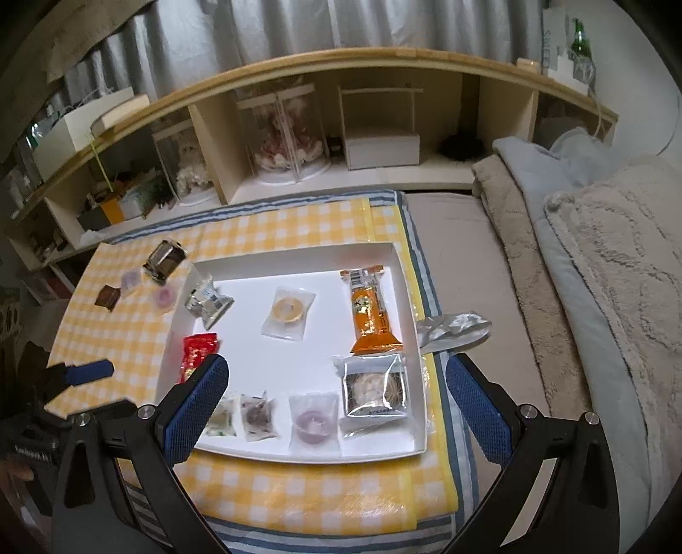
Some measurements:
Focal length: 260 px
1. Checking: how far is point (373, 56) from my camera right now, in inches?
12.1 inches
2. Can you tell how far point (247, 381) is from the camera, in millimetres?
289 millimetres
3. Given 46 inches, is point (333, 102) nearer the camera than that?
yes
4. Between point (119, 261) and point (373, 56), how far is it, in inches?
25.8 inches
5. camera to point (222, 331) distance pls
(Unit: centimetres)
33.4 centimetres
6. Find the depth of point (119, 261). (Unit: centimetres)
45.3 centimetres
